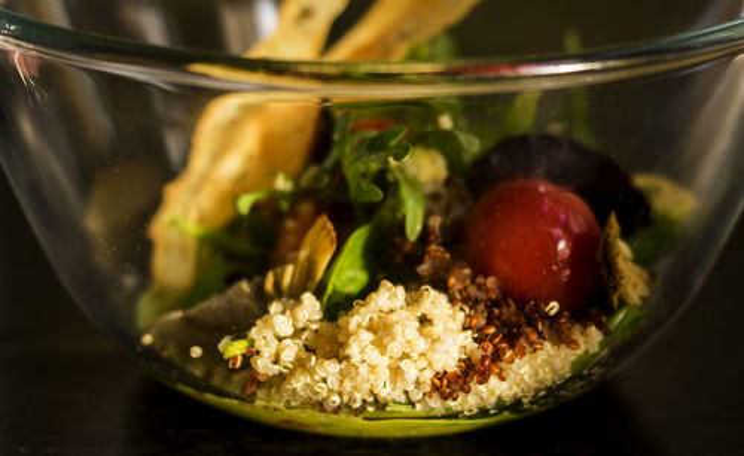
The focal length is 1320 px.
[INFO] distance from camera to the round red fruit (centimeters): 23
